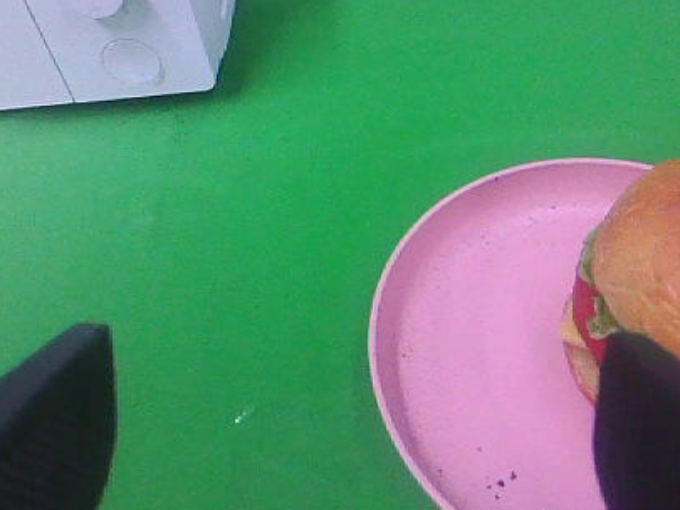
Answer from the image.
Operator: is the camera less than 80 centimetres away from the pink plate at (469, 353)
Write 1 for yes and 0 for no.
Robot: 1
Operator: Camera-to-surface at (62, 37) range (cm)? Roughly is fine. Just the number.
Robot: 49
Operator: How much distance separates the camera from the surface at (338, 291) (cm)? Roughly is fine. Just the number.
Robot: 44
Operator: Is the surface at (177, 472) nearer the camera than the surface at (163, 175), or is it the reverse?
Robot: surface at (177, 472)
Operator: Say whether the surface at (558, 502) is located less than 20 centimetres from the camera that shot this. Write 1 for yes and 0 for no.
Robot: 0
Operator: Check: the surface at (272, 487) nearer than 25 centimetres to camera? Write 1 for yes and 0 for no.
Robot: 0
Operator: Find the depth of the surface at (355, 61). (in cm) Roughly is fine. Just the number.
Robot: 55
